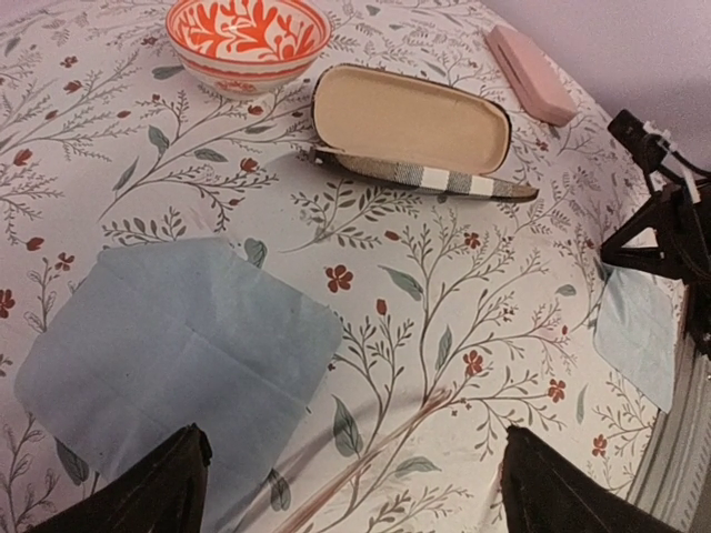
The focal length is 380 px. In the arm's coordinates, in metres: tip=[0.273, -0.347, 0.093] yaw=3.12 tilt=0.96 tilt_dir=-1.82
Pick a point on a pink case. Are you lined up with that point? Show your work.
Pink case: pixel (534, 80)
Spot straight below the gripper: (298, 448)
Gap right in the picture: about 0.229 m
Gap up in the picture: about 0.349 m
Picture right, in the arm's axes = (cos(yaw), sin(yaw)) = (cos(3.12), sin(3.12)) = (-1.000, 0.022)
Picture up, in the arm's axes = (-sin(yaw), cos(yaw)) = (-0.022, -1.000)
Move = gap right * picture right + gap up * picture up = 0.229 * (-1.000, 0.022) + 0.349 * (-0.022, -1.000) = (-0.237, -0.344) m
Goal = tip + move = (0.273, -0.347) + (-0.237, -0.344) = (0.036, -0.691) m
Length of the move = sqrt((-0.237)^2 + (-0.344)^2) = 0.418 m
Lined up (within 0.02 m)? 0.418 >= 0.02, so no
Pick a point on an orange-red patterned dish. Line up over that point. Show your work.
Orange-red patterned dish: pixel (246, 47)
Spot straight below the gripper: (298, 448)
Gap right in the picture: about -0.068 m
Gap up in the picture: about 0.274 m
Picture right, in the arm's axes = (cos(yaw), sin(yaw)) = (cos(3.12), sin(3.12)) = (-1.000, 0.022)
Picture up, in the arm's axes = (-sin(yaw), cos(yaw)) = (-0.022, -1.000)
Move = gap right * picture right + gap up * picture up = -0.068 * (-1.000, 0.022) + 0.274 * (-0.022, -1.000) = (0.062, -0.275) m
Goal = tip + move = (0.273, -0.347) + (0.062, -0.275) = (0.335, -0.622) m
Length of the move = sqrt(0.062^2 + (-0.275)^2) = 0.282 m
Already lined up (within 0.02 m)? 0.282 >= 0.02, so no
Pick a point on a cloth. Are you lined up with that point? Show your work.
Cloth: pixel (176, 335)
Spot straight below the gripper: (298, 448)
Gap right in the picture: about -0.065 m
Gap up in the picture: about 0.050 m
Picture right, in the arm's axes = (cos(yaw), sin(yaw)) = (cos(3.12), sin(3.12)) = (-1.000, 0.022)
Picture up, in the arm's axes = (-sin(yaw), cos(yaw)) = (-0.022, -1.000)
Move = gap right * picture right + gap up * picture up = -0.065 * (-1.000, 0.022) + 0.050 * (-0.022, -1.000) = (0.064, -0.051) m
Goal = tip + move = (0.273, -0.347) + (0.064, -0.051) = (0.337, -0.398) m
Length of the move = sqrt(0.064^2 + (-0.051)^2) = 0.082 m
Lined up (within 0.02 m)? 0.082 >= 0.02, so no
